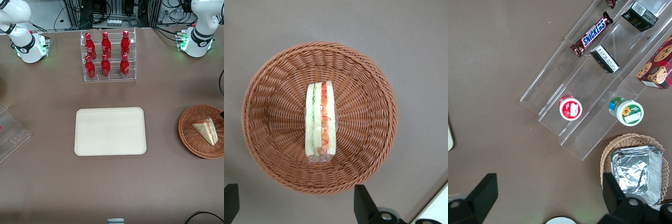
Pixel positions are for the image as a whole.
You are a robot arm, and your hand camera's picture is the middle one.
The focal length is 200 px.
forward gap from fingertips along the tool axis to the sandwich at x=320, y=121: 16.8 cm.
